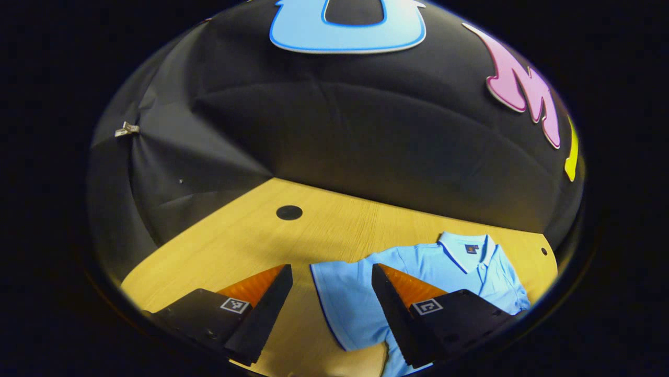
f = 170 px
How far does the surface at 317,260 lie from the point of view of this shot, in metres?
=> About 0.210 metres from the camera.
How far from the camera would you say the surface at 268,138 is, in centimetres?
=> It's roughly 32.5 centimetres from the lens.
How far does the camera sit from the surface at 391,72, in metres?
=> Maybe 0.177 metres.
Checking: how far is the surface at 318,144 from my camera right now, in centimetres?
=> It's about 31.3 centimetres away.
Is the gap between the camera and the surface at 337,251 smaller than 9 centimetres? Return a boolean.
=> false
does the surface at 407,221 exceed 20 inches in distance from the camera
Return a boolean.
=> false
